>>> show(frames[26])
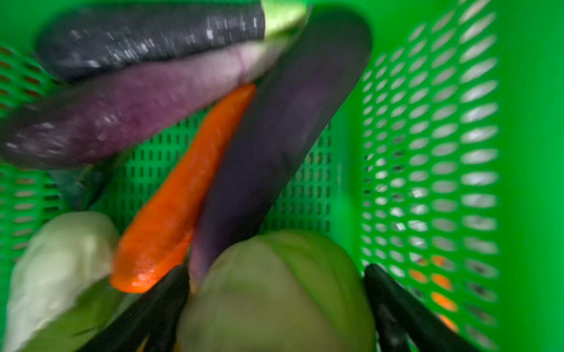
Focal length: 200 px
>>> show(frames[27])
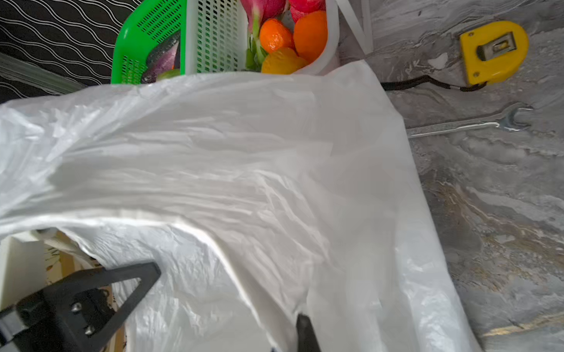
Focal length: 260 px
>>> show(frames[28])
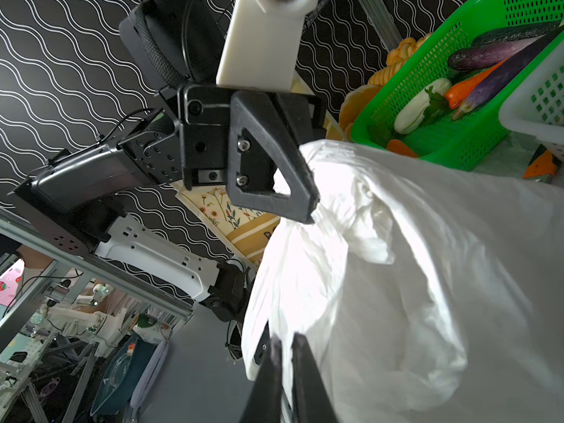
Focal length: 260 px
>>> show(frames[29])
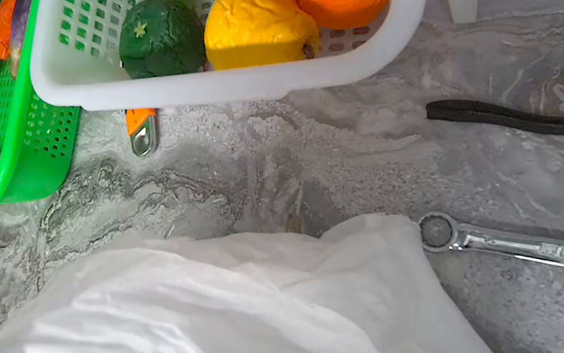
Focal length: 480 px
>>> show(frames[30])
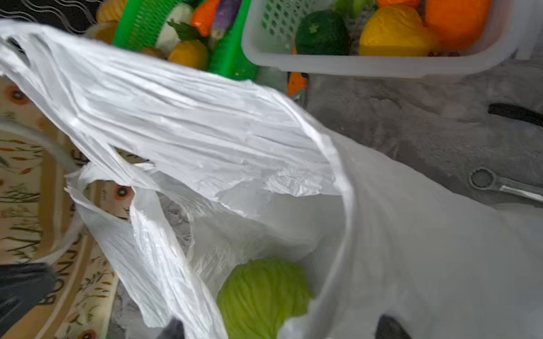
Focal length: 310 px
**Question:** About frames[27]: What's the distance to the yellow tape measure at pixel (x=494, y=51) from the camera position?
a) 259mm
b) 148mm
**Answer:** a

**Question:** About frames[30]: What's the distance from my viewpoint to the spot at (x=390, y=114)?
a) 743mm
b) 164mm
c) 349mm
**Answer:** c

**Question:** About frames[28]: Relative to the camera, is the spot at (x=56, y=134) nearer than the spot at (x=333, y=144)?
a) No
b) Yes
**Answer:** a

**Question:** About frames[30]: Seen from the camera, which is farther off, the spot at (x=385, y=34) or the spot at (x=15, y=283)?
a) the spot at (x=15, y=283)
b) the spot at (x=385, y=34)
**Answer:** b

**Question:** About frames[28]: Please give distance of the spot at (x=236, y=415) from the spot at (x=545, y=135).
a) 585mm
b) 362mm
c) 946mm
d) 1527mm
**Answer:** a

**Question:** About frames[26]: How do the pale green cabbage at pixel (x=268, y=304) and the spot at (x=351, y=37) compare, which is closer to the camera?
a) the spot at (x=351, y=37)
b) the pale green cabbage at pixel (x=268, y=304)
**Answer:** b

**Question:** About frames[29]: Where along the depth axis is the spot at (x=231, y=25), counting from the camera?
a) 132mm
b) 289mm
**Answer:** b

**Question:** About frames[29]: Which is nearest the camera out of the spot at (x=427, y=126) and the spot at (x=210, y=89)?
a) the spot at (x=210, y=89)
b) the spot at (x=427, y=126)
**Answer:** a

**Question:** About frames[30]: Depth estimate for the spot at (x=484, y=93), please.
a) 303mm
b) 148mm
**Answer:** a

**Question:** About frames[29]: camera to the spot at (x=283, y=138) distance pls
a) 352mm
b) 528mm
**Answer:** a

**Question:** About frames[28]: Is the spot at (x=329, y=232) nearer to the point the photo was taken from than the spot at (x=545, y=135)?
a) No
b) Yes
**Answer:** b

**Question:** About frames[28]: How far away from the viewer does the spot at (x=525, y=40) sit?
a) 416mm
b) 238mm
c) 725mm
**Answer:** a

